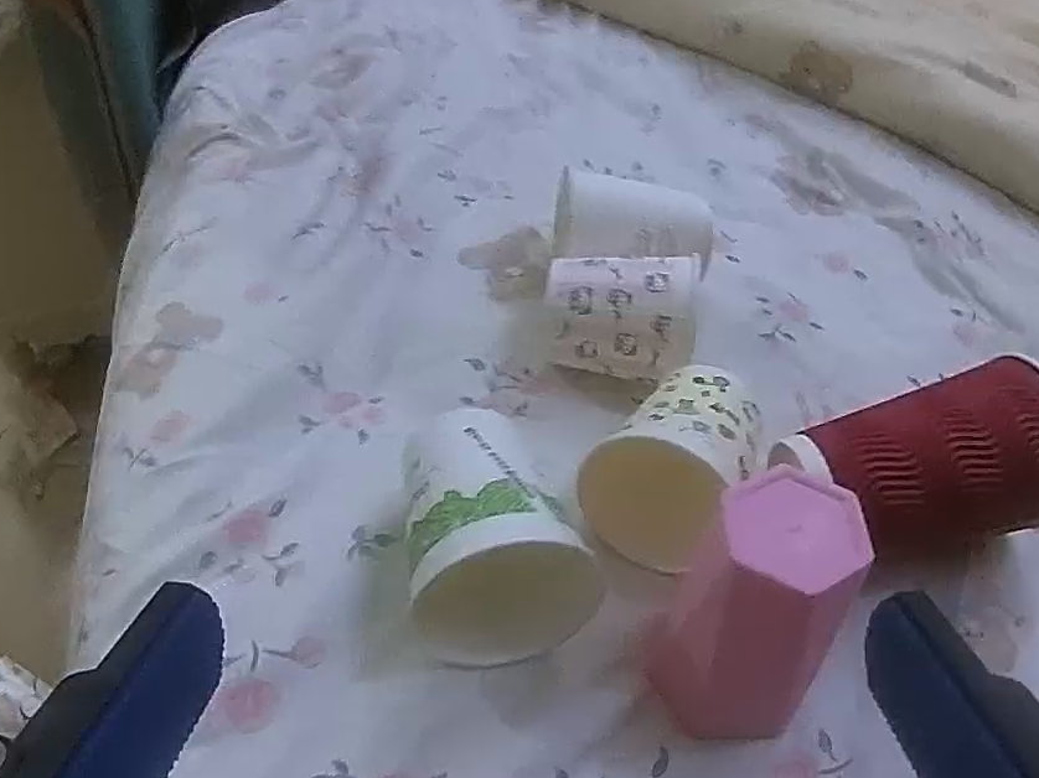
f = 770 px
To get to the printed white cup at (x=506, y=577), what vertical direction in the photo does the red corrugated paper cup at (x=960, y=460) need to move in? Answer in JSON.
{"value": "down"}
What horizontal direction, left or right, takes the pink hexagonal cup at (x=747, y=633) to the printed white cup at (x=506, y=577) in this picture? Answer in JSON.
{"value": "left"}
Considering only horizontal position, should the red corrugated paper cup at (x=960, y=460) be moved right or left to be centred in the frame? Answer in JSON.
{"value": "left"}
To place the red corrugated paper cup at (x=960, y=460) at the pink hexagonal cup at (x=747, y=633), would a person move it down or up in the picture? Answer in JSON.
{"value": "down"}
